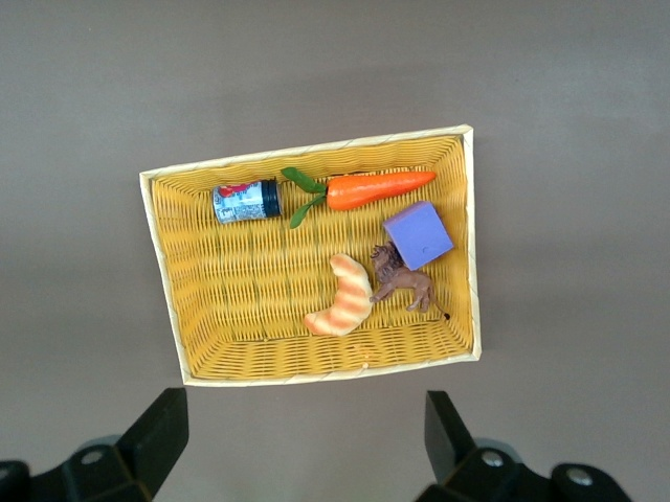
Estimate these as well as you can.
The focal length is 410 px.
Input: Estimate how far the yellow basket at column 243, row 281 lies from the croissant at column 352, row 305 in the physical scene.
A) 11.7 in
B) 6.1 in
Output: B)
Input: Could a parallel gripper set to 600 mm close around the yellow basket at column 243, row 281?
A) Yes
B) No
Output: A)
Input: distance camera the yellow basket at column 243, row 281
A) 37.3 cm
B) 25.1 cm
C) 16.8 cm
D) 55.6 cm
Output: D)
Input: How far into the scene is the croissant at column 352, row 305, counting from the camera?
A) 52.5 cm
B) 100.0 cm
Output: A)
